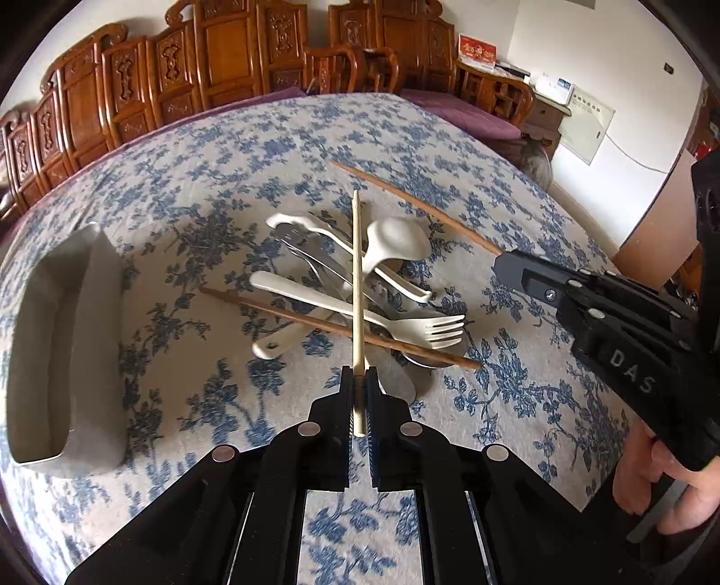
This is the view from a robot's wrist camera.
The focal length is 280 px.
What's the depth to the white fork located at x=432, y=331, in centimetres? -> Looks like 17.2 centimetres.
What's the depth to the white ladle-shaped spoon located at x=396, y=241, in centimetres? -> Looks like 20.4 centimetres.
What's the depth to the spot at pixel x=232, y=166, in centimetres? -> Looks like 29.9 centimetres.
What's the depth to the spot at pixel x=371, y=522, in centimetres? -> Looks like 11.7 centimetres.
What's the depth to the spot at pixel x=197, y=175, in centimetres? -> Looks like 28.7 centimetres.
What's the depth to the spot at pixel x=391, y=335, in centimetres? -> Looks like 17.9 centimetres.
